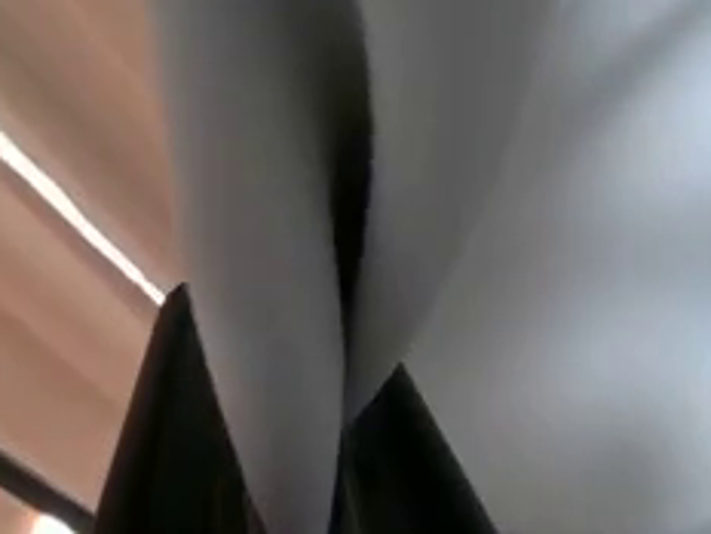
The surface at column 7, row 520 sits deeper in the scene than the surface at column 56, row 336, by 15.7 cm.
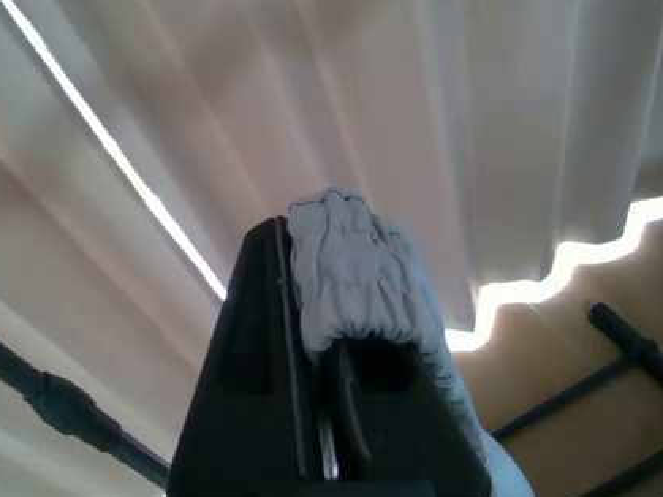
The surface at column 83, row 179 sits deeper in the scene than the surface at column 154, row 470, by 10.0 cm.
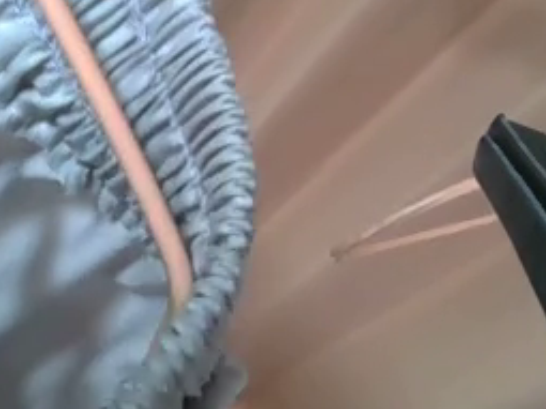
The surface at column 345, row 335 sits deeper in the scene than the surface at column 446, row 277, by 14.0 cm.
